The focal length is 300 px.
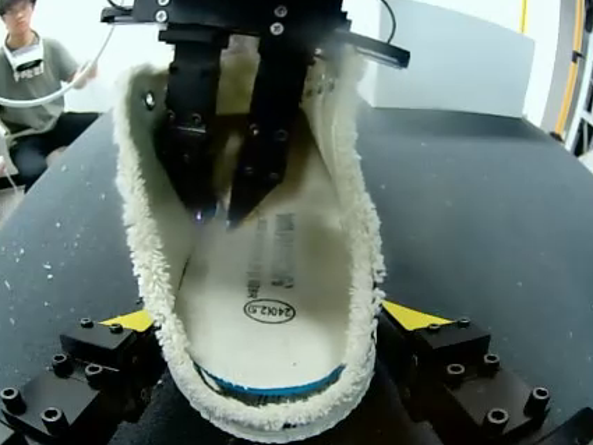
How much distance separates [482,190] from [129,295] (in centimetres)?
25.6

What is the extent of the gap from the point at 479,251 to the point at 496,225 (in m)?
0.037

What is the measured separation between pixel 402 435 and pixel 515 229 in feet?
0.531

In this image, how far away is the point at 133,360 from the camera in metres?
0.066

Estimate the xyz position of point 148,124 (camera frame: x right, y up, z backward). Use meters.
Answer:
(-0.063, 0.041, -0.109)

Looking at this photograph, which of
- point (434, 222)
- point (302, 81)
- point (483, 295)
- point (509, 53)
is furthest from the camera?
point (509, 53)

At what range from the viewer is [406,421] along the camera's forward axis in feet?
0.292

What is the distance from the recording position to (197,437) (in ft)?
0.274

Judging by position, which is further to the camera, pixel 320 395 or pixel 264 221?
pixel 264 221

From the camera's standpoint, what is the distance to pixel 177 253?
0.339 ft

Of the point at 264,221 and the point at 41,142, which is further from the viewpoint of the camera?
the point at 41,142

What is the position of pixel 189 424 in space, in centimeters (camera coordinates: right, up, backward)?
(-3.9, -7.8, -8.7)

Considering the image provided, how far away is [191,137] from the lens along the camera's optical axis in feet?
0.378

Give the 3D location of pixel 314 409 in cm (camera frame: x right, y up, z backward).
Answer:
(0.5, -4.9, -6.5)

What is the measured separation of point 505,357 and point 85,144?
0.412 meters

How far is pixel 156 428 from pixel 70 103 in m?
1.926

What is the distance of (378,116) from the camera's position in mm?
313

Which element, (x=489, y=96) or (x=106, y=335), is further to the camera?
(x=489, y=96)

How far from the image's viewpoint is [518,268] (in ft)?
0.471

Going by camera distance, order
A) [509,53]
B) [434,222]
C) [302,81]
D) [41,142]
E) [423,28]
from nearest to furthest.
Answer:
[302,81] → [434,222] → [423,28] → [509,53] → [41,142]

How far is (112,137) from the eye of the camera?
27.9 centimetres

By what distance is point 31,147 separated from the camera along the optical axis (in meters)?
0.904

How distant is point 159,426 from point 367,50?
16.8 cm
